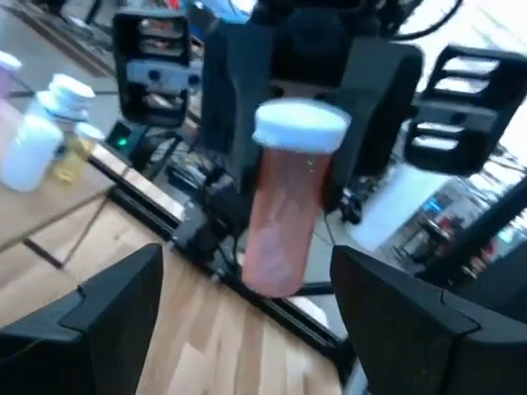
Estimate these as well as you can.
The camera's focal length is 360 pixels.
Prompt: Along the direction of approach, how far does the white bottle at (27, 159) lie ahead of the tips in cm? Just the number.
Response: 19.6

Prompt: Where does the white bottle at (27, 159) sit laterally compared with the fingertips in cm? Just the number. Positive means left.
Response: +17.5

